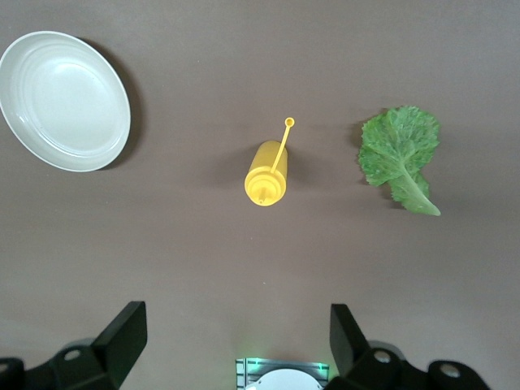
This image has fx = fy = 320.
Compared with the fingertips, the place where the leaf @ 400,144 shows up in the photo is higher.
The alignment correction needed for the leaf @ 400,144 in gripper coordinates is 20.9 cm right and 10.1 cm up.
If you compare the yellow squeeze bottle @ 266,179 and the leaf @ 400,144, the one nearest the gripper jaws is the yellow squeeze bottle.
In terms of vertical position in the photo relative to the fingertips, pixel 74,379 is further down.
